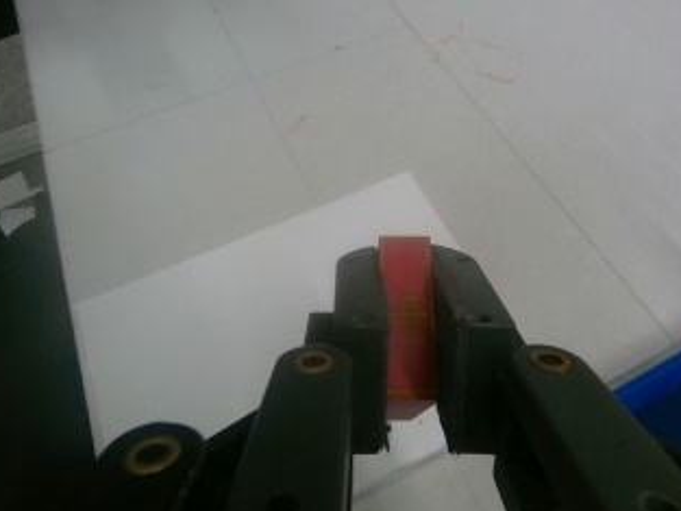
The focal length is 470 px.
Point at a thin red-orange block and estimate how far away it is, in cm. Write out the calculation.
Location: (403, 253)
Endpoints: (404, 239), (413, 419)
Apparent span = √((413 - 404)² + (419 - 239)²) = 180 px
Actual span ≈ 3.8 cm
Distance = focal length × actual span / apparent span = 470 × 3.8 / 180 = 9.9 cm
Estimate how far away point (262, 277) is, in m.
0.185
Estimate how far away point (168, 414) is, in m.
0.161
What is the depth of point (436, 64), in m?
0.241
